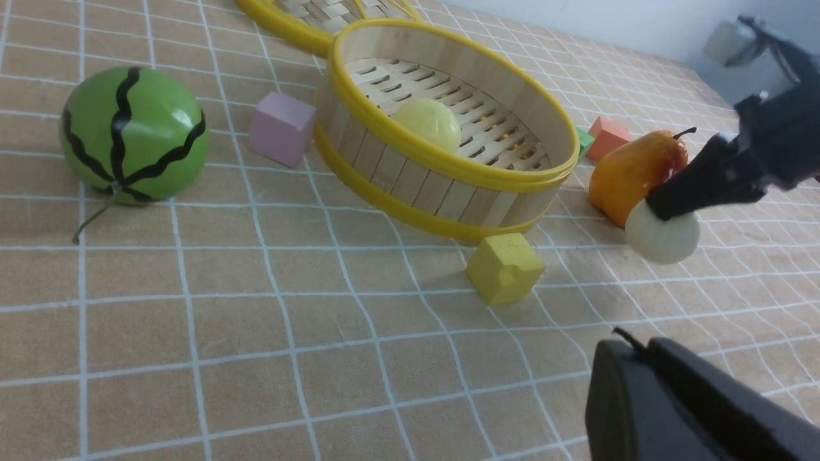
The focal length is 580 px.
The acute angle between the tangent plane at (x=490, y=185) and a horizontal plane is 86 degrees.
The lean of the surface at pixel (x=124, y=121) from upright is 45 degrees.
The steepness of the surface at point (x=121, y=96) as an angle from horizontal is 27 degrees.
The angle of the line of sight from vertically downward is 52 degrees.
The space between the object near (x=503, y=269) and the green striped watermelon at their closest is 183 mm.
